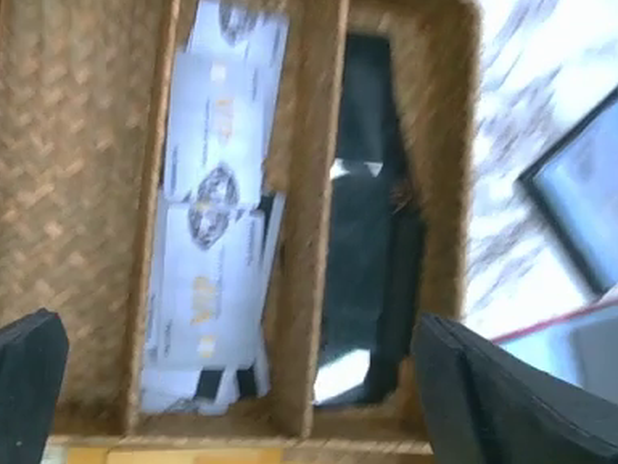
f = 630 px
The additional distance from the camera to the spot at (155, 434), beyond the spot at (493, 369), is 18.2 centimeters.
The additional distance from the camera to the spot at (144, 403), beyond the spot at (552, 439), is 24.5 centimeters.
From where the picture was taken, the spot at (234, 157) is about 35.2 centimeters away.
The spot at (552, 439) lies at a distance from the spot at (203, 363) of about 27.5 centimeters.
From where the picture was taken, the spot at (203, 363) is about 34.1 centimeters away.
From the lens, the spot at (288, 324) is about 34.3 centimeters away.
Measured point to point, the spot at (144, 403) and the spot at (288, 324) are 8.9 centimeters apart.
